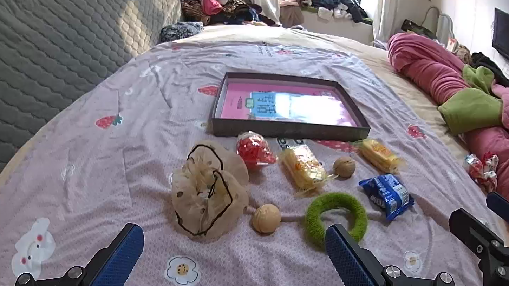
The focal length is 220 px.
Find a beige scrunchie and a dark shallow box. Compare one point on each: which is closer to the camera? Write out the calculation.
Beige scrunchie: pixel (208, 192), depth ≈ 24.0 cm
Dark shallow box: pixel (288, 133), depth ≈ 37.5 cm
Comparison: 24.0 < 37.5
Answer: beige scrunchie
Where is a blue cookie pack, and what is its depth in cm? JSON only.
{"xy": [387, 195], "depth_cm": 23.3}
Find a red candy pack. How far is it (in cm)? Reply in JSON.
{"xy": [255, 150], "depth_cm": 27.7}
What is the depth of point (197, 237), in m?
0.22
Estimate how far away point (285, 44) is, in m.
0.91
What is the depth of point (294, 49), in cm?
84.6
